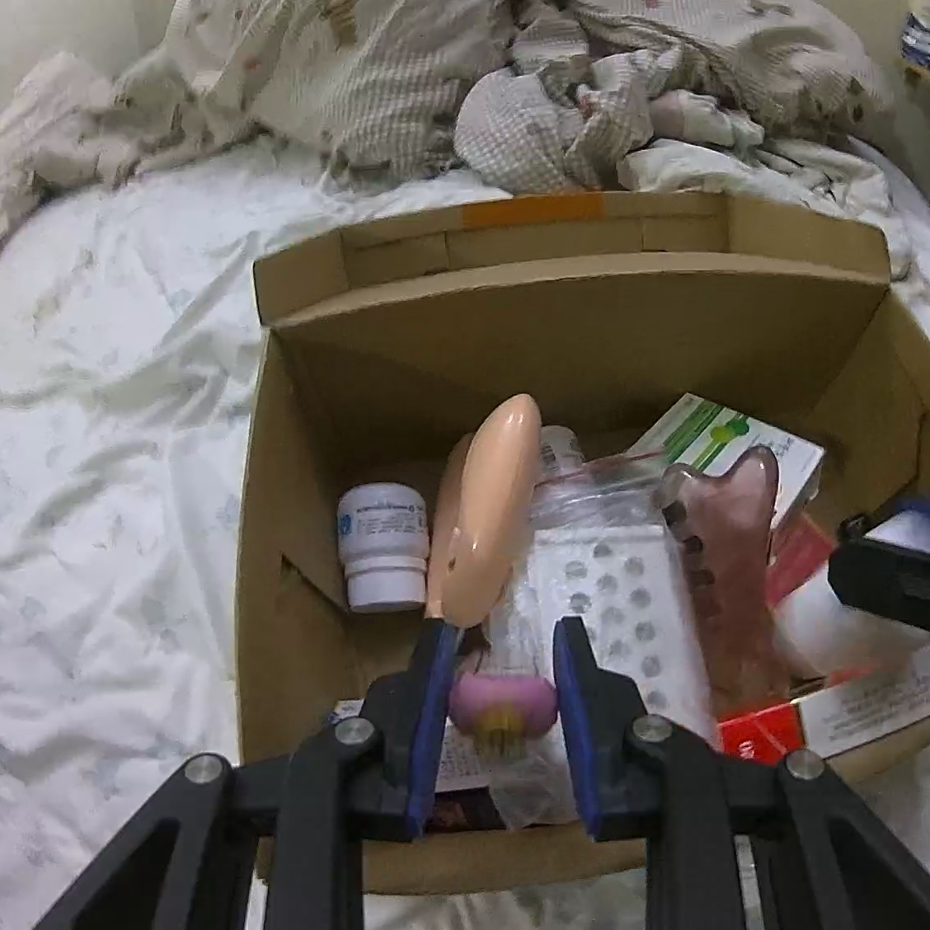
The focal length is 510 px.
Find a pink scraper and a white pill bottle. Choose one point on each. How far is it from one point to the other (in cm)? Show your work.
Pink scraper: pixel (723, 530), depth ≈ 18.1 cm
White pill bottle: pixel (382, 547), depth ≈ 19.8 cm
Offset across the image ≈ 13.2 cm
Depth offset = 19.8 - 18.1 = 1.7 cm
Distance = sqrt(offset across the image^2 + depth offset^2) = sqrt(13.2^2 + 1.7^2) = 13.3 cm
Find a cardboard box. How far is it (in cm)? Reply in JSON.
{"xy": [566, 283], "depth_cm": 17.5}
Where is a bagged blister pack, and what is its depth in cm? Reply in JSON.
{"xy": [599, 580], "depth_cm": 17.6}
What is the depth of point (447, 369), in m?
0.204
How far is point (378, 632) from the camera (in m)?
0.214
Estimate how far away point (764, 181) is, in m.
0.294
